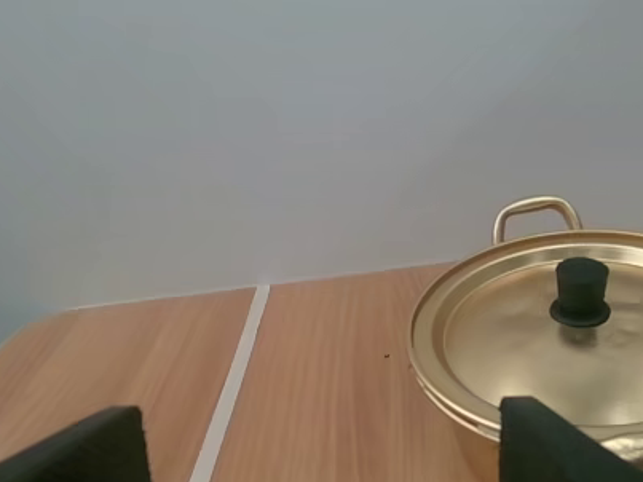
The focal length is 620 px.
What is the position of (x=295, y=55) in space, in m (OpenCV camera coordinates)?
(-0.016, -0.127, 0.444)

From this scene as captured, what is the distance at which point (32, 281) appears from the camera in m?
0.552

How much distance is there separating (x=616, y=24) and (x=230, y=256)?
334mm

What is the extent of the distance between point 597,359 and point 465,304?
8.2 cm

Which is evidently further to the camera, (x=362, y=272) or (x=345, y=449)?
(x=362, y=272)

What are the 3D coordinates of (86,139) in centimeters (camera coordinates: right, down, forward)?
(-17.1, -7.4, 48.8)

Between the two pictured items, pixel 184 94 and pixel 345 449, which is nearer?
pixel 345 449

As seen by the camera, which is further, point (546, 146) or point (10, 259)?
point (10, 259)

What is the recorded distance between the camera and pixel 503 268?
0.341 metres

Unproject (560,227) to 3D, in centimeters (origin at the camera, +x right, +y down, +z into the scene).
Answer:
(18.8, -1.1, 47.3)

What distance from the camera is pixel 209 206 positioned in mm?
502

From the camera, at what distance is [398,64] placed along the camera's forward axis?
0.439 m

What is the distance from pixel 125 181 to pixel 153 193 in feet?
0.075

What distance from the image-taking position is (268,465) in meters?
0.344

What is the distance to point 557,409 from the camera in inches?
9.46

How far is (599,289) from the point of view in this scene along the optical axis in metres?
0.270

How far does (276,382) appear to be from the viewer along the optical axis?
0.412 metres

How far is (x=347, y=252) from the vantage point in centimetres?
50.5

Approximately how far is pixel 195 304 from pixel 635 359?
368mm

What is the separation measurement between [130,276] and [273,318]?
13.7 centimetres

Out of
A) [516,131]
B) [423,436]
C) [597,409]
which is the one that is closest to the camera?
[597,409]

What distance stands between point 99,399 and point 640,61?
1.441 feet

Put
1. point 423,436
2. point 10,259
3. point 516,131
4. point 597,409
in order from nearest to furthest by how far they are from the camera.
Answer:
point 597,409 → point 423,436 → point 516,131 → point 10,259
